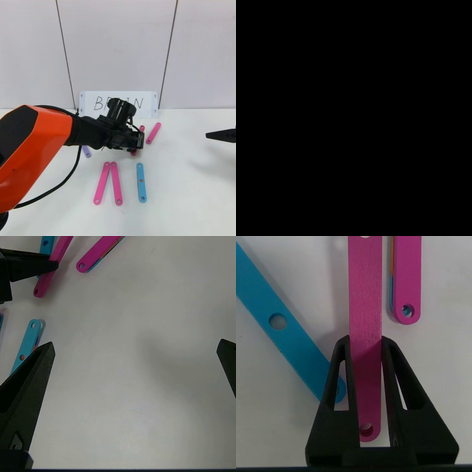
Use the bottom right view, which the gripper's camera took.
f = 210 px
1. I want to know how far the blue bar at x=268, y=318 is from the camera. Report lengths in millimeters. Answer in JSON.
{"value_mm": 119}
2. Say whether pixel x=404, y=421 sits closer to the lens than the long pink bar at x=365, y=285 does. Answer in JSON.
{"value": true}
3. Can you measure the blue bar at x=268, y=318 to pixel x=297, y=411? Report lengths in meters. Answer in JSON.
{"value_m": 0.057}
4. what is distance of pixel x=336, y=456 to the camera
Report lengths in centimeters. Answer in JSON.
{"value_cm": 6.5}
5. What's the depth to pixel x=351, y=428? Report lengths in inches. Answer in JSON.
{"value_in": 2.9}
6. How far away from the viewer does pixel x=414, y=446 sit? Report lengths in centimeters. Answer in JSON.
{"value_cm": 6.7}
